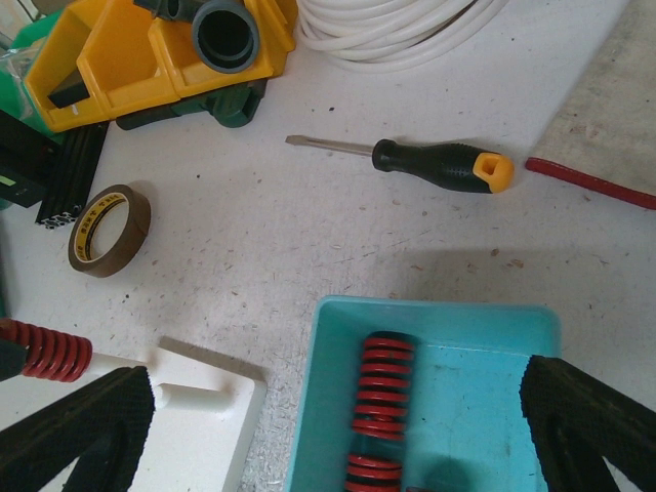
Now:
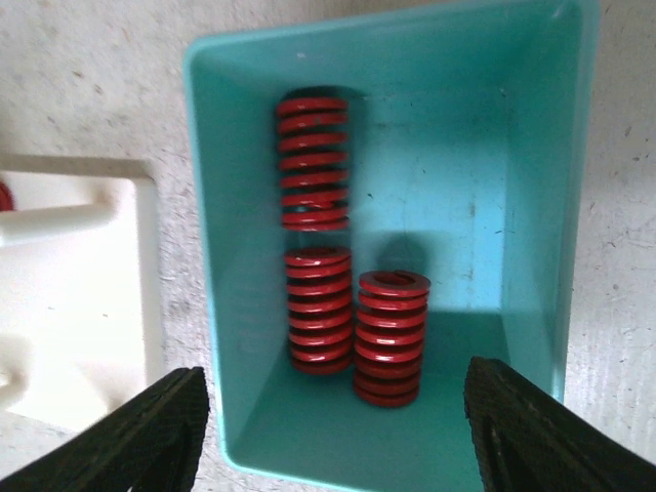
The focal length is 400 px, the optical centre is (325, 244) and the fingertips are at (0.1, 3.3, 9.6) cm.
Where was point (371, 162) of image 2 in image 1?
[427, 393]
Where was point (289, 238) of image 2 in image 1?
[354, 442]
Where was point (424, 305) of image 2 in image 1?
out of view
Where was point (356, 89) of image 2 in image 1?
[422, 338]
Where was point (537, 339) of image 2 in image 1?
out of view
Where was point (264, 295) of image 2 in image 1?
[326, 483]
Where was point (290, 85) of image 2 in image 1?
[376, 328]
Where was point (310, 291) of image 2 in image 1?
[363, 489]
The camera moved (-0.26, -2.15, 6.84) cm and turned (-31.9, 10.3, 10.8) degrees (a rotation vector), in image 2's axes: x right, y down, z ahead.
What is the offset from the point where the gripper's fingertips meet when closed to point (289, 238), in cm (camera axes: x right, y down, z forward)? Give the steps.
Same point in image 1: (354, 442)
Lens distortion: small
With the camera's turn undone = (354, 442) rotated by (31.9, -10.3, -10.8) degrees = (294, 204)
Parallax in y = 204 − 238 = -34 px
Pixels from centre = 204 − 244 = -40 px
Depth = (focal length × move down − pixels from centre × move ahead) / parallax = (400 × (-2.15) − (-40) × 6.84) / (-34) = (-860 − (-273.6)) / (-34) = -586.4 / (-34) = 17.2 cm
Right of the camera = (x − centre x) × depth / focal length = (289 − 325) × 17.2 / 400 = -1.5 cm
Down from the camera = (y − centre y) × depth / focal length = (238 − 244) × 17.2 / 400 = -0.3 cm
Offset = (right, down, depth) − fingertips = (-1.5, -0.3, 17.2) − (0.1, 3.3, 9.6) = (-1.6, -3.6, 7.6) cm
Would closing now pinch that exact spot? no
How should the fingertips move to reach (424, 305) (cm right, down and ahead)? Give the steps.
Same point in image 1: out of view, so can't triangulate
Depth by eye ≈ 16.1 cm
Right of the camera = (x − centre x) × depth / focal length = (424 − 325) × 16.1 / 400 = 4.0 cm
Down from the camera = (y − centre y) × depth / focal length = (305 − 244) × 16.1 / 400 = 2.5 cm
Offset = (right, down, depth) − fingertips = (4.0, 2.5, 16.1) − (0.1, 3.3, 9.6) = (3.9, -0.8, 6.5) cm
Would closing now pinch that exact spot? no
